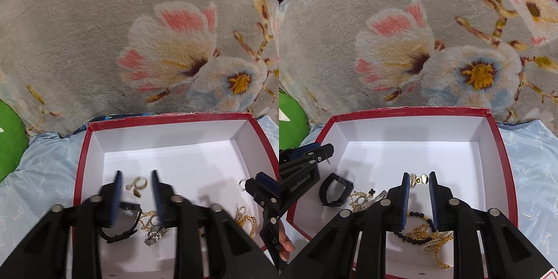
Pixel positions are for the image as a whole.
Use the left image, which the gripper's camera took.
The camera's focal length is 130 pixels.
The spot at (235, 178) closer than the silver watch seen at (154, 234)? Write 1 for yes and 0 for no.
0
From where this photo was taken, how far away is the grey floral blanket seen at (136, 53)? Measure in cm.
18.5 centimetres
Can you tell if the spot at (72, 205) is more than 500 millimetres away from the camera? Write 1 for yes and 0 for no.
0
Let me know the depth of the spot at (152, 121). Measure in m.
0.211 metres
